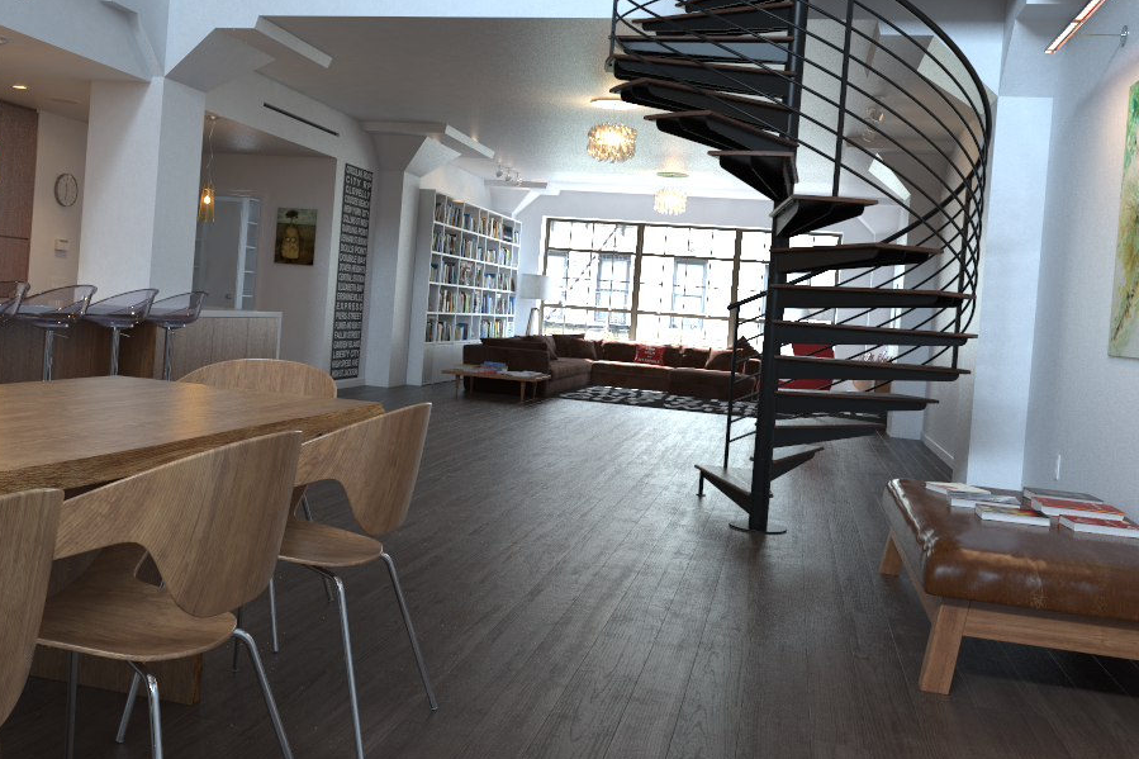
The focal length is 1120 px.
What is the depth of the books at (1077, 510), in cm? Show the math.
Edges: (1031, 504), (1124, 514)
Actual span ≈ 35.7 cm
Apparent span = √((1124 − 1031)² + (514 − 504)²) = 94 px
Distance from the camera = focal length × actual span / apparent span = 1120 × 35.7 / 94 = 425.4 cm
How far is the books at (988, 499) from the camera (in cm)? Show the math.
Edges: (947, 498), (1020, 503)
Actual span ≈ 28.3 cm
Apparent span = √((1020 − 947)² + (503 − 498)²) = 73 px
Distance from the camera = focal length × actual span / apparent span = 1120 × 28.3 / 73 = 434.2 cm
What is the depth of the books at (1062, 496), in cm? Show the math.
Edges: (1022, 493), (1103, 502)
Actual span ≈ 33.1 cm
Apparent span = √((1103 − 1022)² + (502 − 493)²) = 81 px
Distance from the camera = focal length × actual span / apparent span = 1120 × 33.1 / 81 = 457.7 cm
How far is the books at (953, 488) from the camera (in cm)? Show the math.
Edges: (925, 486), (989, 490)
Actual span ≈ 26.8 cm
Apparent span = √((989 − 925)² + (490 − 486)²) = 64 px
Distance from the camera = focal length × actual span / apparent span = 1120 × 26.8 / 64 = 469.0 cm
